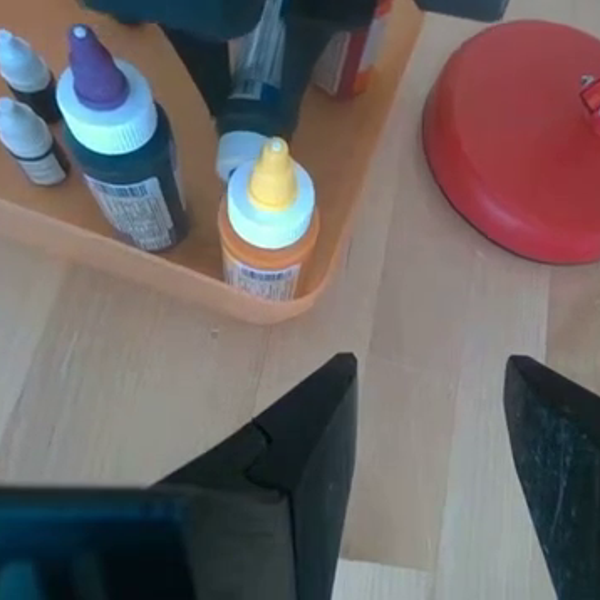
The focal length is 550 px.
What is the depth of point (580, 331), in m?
0.294
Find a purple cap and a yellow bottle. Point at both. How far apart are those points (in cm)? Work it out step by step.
Purple cap: pixel (103, 89), depth ≈ 16.2 cm
Yellow bottle: pixel (267, 220), depth ≈ 17.0 cm
Difference across the image ≈ 6.1 cm
Depth difference = 17.0 - 16.2 = 0.8 cm
Straight-line distance = √(difference across the image² + depth difference²) = √(6.1² + 0.8²) = 6.2 cm
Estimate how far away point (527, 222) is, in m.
0.278
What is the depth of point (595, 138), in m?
0.300
